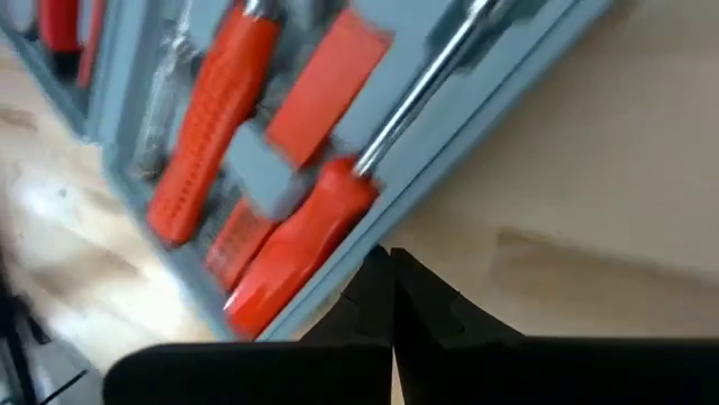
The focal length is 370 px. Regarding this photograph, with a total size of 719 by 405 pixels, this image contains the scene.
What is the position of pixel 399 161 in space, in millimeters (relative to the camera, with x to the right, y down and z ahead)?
(11, -11, 97)

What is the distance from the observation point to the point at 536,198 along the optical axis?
0.100 meters

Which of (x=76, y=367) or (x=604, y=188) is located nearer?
(x=604, y=188)

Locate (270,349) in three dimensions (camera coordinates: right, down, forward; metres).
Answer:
(-0.009, 0.014, 0.035)

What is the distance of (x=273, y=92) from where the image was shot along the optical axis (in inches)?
4.63

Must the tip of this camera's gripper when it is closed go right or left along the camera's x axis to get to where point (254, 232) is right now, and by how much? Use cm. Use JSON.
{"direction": "left", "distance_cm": 4.6}

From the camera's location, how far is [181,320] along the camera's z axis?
0.223 metres

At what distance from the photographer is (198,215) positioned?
0.142 m

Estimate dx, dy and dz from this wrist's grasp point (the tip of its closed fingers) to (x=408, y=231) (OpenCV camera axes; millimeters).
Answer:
(6, -9, 15)

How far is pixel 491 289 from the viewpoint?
0.114 metres

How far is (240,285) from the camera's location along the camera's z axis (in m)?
0.129

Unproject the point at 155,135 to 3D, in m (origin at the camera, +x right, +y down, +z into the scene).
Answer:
(-0.086, -0.029, 0.153)

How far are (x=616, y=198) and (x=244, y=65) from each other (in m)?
0.110

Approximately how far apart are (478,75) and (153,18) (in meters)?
0.122

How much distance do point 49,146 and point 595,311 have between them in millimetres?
348

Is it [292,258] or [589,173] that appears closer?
[589,173]

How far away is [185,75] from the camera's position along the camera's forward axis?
0.135 meters

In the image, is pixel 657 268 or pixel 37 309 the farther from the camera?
pixel 37 309

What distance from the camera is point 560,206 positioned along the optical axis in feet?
0.320

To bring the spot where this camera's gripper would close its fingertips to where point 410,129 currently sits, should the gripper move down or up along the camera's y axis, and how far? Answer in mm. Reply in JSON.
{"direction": "up", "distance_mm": 38}

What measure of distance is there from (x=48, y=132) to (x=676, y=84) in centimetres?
34.9

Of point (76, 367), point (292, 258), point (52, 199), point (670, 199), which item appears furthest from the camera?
point (76, 367)

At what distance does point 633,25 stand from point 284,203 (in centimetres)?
9.8

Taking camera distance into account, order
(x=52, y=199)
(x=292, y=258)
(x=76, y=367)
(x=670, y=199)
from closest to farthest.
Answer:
1. (x=670, y=199)
2. (x=292, y=258)
3. (x=52, y=199)
4. (x=76, y=367)

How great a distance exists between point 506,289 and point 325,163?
2.64 inches

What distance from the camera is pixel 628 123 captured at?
0.084 meters

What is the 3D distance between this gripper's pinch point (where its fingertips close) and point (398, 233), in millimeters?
20
